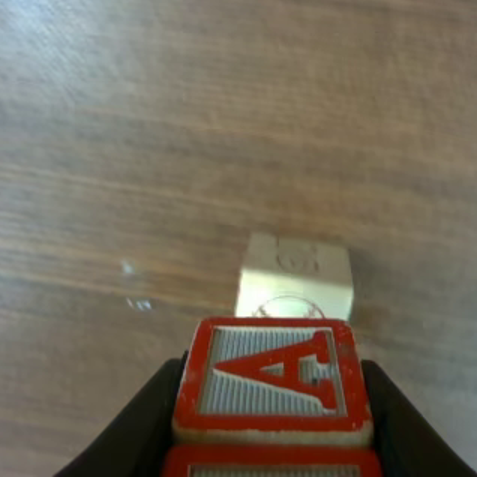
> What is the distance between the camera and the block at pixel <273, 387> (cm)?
7.7 cm
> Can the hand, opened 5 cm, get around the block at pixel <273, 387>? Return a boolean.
True
